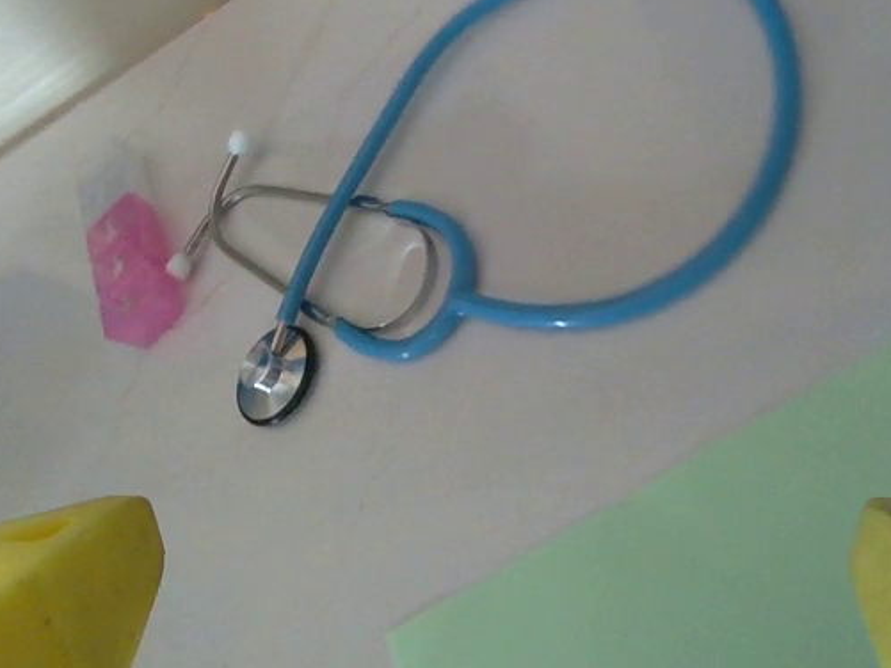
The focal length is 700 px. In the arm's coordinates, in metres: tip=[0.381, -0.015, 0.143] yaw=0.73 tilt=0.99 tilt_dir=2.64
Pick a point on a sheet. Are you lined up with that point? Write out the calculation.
Sheet: at (731, 569)
Going straight down, the gripper lands at: (713, 578)
Gap right in the picture: about 0.006 m
Gap up in the picture: about 0.002 m
Picture right, in the arm's axes = (cos(yaw), sin(yaw)) = (cos(0.73), sin(0.73)) = (0.745, 0.667)
Picture up, in the arm's axes = (-sin(yaw), cos(yaw)) = (-0.667, 0.745)
Move = gap right * picture right + gap up * picture up = 0.006 * (0.745, 0.667) + 0.002 * (-0.667, 0.745) = (0.003, 0.005) m
Goal = tip + move = (0.381, -0.015) + (0.003, 0.005) = (0.384, -0.010) m
Distance to move = sqrt(0.003^2 + 0.005^2) = 0.006 m
Lined up (within 0.02 m)? 0.006 < 0.02, so yes
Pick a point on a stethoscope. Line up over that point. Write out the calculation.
Stethoscope: at (536, 322)
Going straight down, the gripper lands at: (713, 578)
Gap right in the picture: about -0.050 m
Gap up in the picture: about 0.086 m
Picture right, in the arm's axes = (cos(yaw), sin(yaw)) = (cos(0.73), sin(0.73)) = (0.745, 0.667)
Picture up, in the arm's axes = (-sin(yaw), cos(yaw)) = (-0.667, 0.745)
Move = gap right * picture right + gap up * picture up = -0.050 * (0.745, 0.667) + 0.086 * (-0.667, 0.745) = (-0.095, 0.031) m
Goal = tip + move = (0.381, -0.015) + (-0.095, 0.031) = (0.286, 0.016) m
Distance to move = sqrt((-0.095)^2 + 0.031^2) = 0.100 m
Lined up before moving (within 0.02 m)? 0.100 >= 0.02, so no
